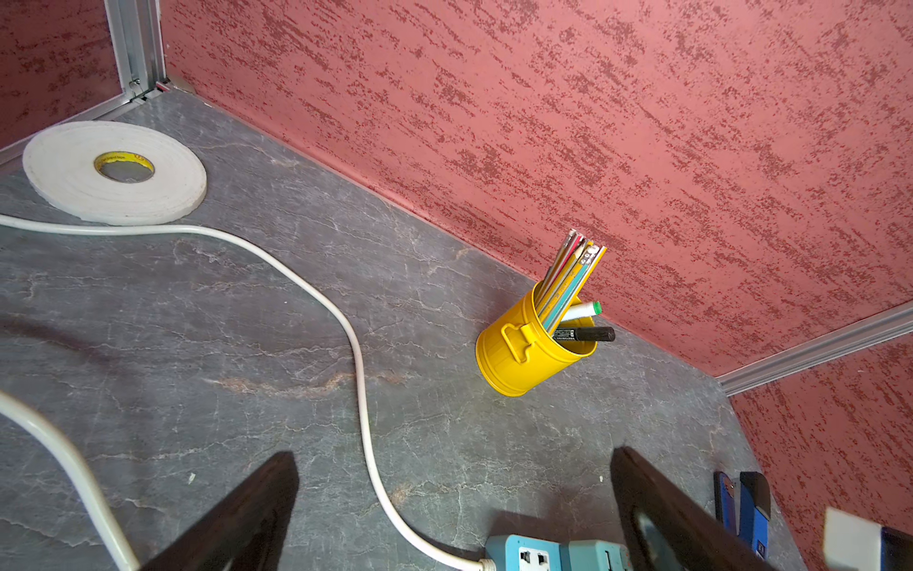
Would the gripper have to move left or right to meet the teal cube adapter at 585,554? right
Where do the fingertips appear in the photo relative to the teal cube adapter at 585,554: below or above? above
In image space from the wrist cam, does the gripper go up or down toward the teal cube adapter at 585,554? down
